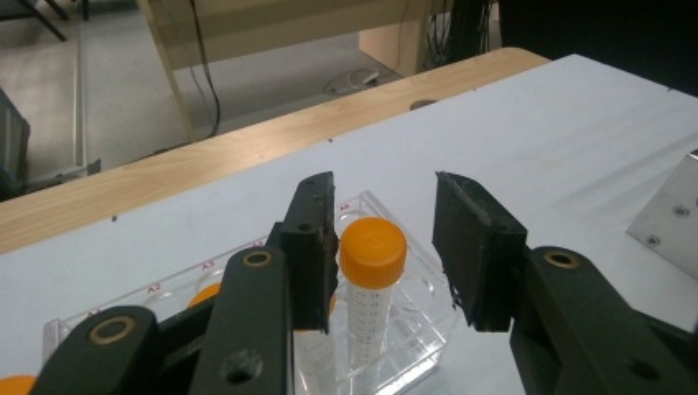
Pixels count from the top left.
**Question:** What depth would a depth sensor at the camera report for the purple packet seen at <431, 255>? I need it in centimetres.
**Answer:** Not in the image.

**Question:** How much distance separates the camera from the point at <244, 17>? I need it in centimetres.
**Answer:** 130.4 centimeters.

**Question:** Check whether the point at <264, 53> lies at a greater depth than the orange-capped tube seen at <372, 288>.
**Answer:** Yes.

